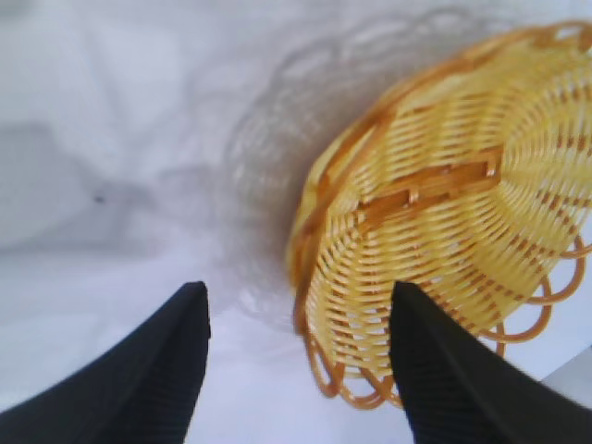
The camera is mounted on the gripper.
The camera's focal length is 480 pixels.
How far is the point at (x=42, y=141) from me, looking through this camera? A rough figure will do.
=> roughly 13 cm
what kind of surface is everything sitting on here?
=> It's a pale, whitish surface, mostly out of focus.
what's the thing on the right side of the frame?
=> It's a yellow woven wicker basket.
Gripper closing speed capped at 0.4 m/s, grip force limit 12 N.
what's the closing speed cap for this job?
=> 0.4 m/s
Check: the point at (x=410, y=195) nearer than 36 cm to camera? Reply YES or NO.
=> YES
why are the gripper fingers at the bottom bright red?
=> They're not red, they're black.
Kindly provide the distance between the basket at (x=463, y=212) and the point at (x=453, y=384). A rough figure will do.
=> roughly 14 cm
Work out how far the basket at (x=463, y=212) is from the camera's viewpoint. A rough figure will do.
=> roughly 21 cm
